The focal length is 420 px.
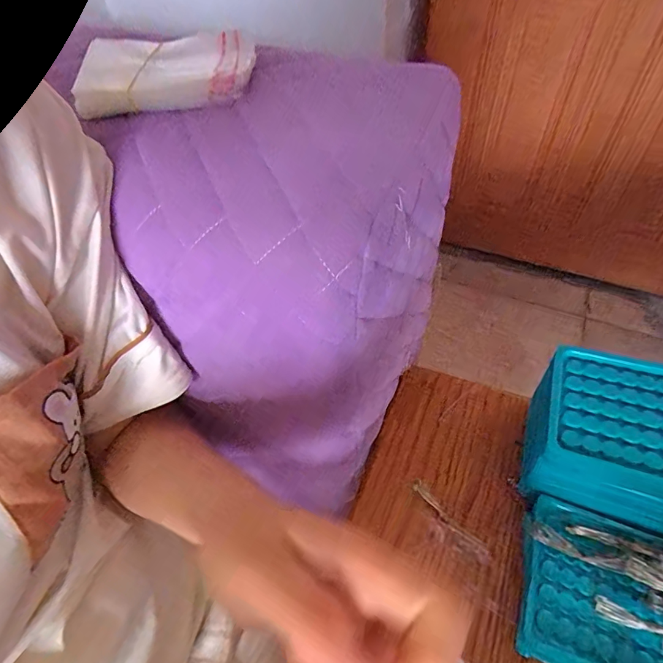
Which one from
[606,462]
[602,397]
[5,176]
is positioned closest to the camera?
[5,176]

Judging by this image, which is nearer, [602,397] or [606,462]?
[606,462]

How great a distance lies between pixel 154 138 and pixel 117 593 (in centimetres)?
29.3

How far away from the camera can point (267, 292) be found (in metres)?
0.22

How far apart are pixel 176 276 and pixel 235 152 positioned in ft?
0.26

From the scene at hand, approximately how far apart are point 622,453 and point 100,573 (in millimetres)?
348

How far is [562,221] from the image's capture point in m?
1.03

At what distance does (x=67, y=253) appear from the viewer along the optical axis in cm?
23.0

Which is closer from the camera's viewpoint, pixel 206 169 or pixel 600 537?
pixel 206 169

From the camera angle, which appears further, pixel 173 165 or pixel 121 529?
pixel 121 529

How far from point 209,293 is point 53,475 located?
135 millimetres

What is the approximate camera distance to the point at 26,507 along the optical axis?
0.23 m

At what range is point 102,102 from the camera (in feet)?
0.85

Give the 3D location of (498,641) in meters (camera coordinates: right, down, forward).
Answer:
(0.113, 0.210, 0.286)

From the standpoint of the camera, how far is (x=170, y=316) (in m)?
0.28

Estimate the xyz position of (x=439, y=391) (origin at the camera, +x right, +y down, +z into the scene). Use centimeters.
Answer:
(10.4, 5.8, 40.7)

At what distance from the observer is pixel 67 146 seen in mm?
222

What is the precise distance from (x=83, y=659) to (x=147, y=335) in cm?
19.7

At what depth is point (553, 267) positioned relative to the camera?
1153mm

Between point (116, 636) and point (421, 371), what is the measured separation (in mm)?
318

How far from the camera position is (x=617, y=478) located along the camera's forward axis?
26.4 cm

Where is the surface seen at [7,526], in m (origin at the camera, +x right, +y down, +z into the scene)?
(-0.167, 0.101, 0.218)

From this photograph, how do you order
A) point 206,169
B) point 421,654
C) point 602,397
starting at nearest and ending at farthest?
point 421,654 < point 206,169 < point 602,397
